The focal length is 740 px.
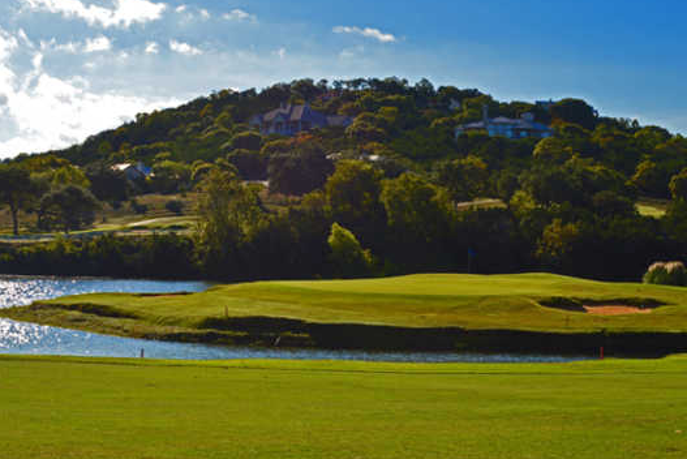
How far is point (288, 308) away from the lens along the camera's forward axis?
44.1 m

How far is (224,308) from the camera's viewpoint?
43991 mm

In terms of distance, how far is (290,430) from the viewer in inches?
472

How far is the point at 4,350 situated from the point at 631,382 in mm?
29088

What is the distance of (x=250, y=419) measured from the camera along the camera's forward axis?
1316cm

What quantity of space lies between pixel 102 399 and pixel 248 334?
24859 millimetres

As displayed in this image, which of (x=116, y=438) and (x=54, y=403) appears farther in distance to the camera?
(x=54, y=403)

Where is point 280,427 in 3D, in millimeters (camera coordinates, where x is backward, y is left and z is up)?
(-12347, 1043, -3293)

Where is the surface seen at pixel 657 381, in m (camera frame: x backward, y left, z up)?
(-19.29, -8.14, -3.94)

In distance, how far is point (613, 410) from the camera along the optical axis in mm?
14091

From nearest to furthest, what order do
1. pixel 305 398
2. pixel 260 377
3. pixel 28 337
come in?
pixel 305 398
pixel 260 377
pixel 28 337

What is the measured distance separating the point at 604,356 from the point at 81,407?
29.7 meters

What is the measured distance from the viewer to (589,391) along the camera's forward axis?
17.3 meters

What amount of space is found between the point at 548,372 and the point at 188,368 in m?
11.3

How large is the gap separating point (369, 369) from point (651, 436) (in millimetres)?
13395

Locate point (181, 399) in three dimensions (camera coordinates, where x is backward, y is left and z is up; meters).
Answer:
(-15.76, 3.44, -3.62)

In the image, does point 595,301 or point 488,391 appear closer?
point 488,391

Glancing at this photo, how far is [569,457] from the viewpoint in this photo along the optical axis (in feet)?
33.3

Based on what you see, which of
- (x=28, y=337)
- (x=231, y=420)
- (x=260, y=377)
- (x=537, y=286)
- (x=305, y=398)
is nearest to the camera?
(x=231, y=420)

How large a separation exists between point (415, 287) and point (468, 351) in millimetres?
10920

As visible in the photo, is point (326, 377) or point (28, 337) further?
point (28, 337)

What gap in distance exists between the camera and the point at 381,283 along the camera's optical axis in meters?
51.5

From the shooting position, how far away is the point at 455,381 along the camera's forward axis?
811 inches
